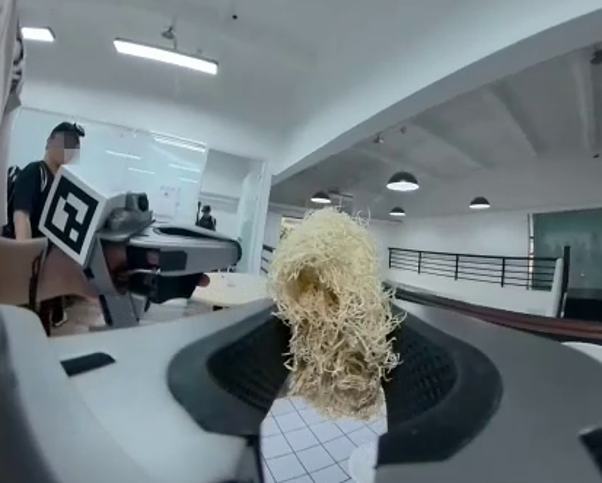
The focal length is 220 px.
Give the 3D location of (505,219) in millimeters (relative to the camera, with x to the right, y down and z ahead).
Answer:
(5820, -357, 4697)

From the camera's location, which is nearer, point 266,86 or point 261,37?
point 261,37

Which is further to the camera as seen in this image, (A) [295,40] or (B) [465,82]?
(A) [295,40]

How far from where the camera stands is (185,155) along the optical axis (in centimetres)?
302.7

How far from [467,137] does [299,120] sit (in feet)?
12.50

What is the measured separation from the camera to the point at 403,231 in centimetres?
806.2

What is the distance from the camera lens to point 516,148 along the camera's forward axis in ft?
11.05

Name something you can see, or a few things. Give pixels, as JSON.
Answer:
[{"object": "scrubber", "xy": [331, 311]}]

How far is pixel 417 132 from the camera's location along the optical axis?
3.82 metres

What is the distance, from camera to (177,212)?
3.07 m

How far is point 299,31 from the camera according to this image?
1.99 m

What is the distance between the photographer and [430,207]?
676.6 centimetres

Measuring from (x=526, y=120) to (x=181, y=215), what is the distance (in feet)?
20.91

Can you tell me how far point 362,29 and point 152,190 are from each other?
3.40m

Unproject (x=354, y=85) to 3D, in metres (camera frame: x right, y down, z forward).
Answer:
(0.460, -1.420, 1.637)

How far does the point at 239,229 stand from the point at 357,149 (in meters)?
3.48

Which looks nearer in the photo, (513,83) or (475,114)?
(513,83)

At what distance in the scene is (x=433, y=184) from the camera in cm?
655.7
